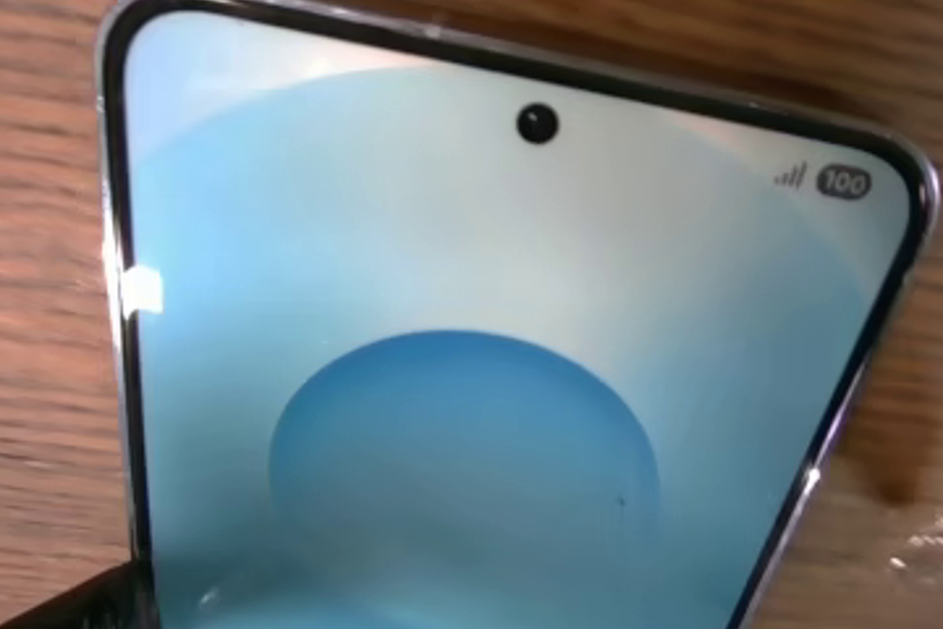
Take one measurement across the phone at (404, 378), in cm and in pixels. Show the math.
Real span ≈ 7.5 cm
Endpoints: (121, 378), (860, 378)
Span in pixels = 860 - 121 = 739 px
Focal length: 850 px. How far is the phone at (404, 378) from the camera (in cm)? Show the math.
Depth = focal length × real span / span in pixels = 850 × 7.5 / 739 = 8.6 cm
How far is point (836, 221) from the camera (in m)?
0.078
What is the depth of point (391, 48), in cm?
7.1
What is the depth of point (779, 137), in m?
0.075
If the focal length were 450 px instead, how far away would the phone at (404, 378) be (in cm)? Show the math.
Depth = focal length × real span / span in pixels = 450 × 7.5 / 739 = 4.6 cm
